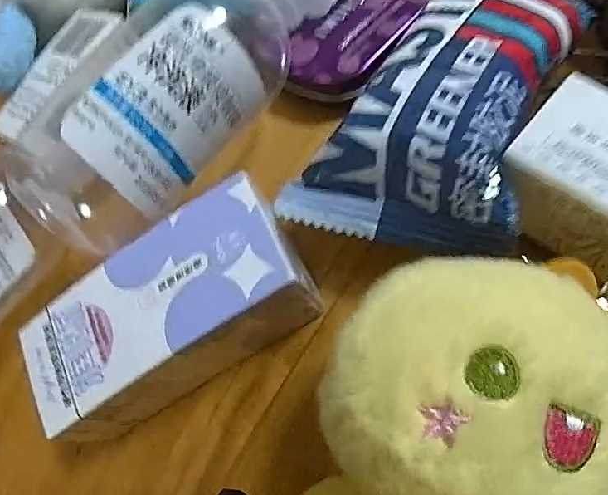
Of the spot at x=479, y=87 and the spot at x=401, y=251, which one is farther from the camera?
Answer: the spot at x=401, y=251
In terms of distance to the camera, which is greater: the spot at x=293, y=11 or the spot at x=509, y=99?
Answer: the spot at x=293, y=11
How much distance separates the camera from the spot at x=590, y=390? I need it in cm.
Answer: 7.5 centimeters
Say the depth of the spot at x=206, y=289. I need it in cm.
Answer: 12.5 centimeters
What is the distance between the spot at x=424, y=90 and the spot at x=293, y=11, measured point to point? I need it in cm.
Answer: 6.1 centimeters
